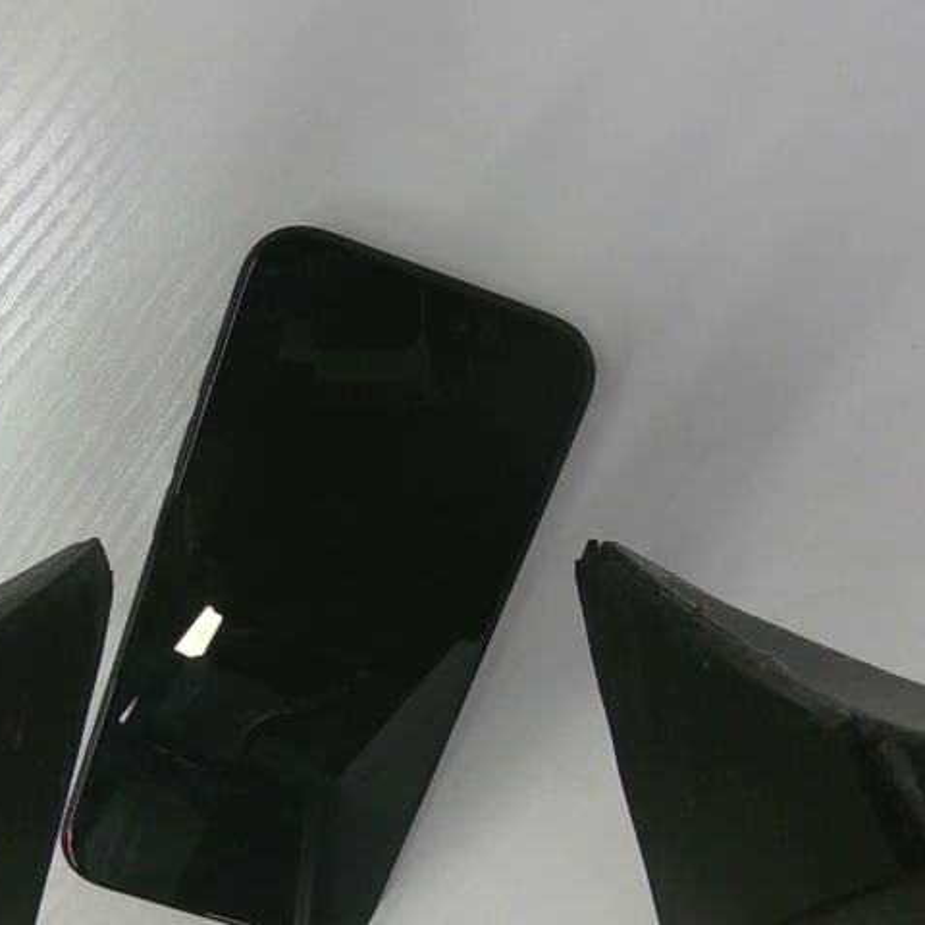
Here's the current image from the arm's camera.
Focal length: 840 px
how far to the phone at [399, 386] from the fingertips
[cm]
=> 4 cm
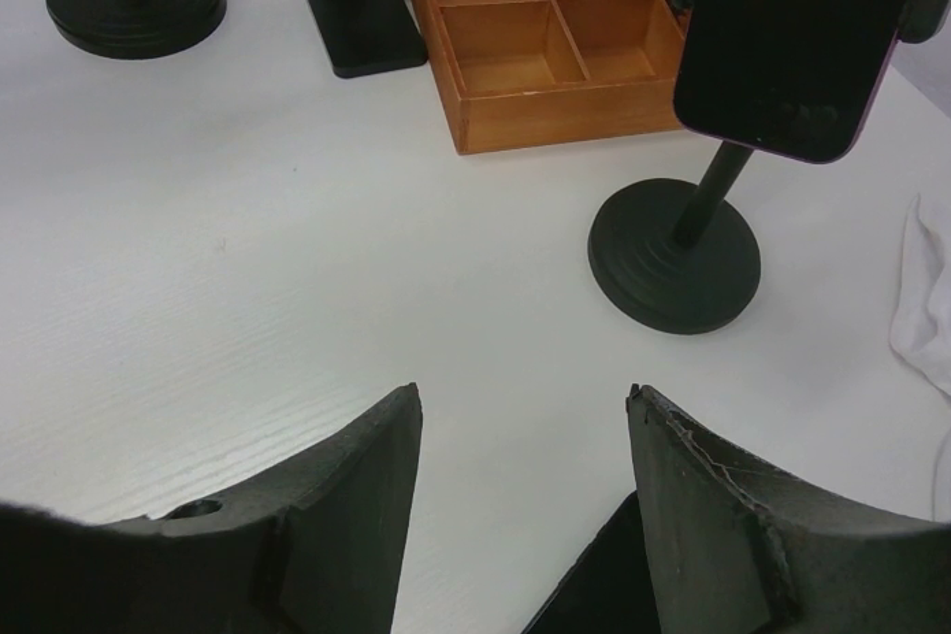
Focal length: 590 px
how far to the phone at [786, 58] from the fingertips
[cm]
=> 15 cm
